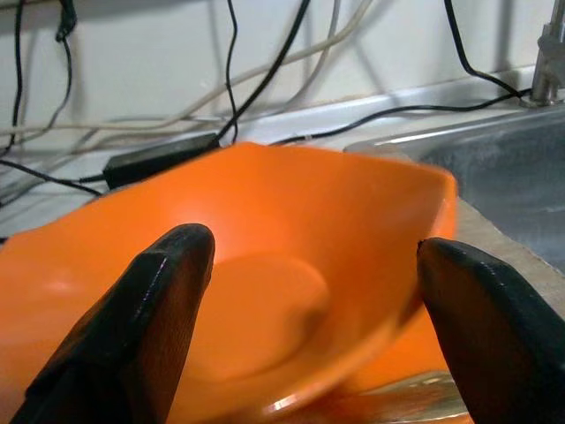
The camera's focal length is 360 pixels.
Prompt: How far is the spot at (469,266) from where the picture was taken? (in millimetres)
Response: 75 mm.

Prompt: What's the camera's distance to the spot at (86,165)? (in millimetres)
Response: 418 mm.

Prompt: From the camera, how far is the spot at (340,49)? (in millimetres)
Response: 433 mm.

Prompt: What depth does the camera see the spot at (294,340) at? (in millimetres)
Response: 171 mm.

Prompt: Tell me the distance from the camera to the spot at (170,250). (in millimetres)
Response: 79 mm.

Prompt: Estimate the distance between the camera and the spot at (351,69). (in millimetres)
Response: 447 mm.

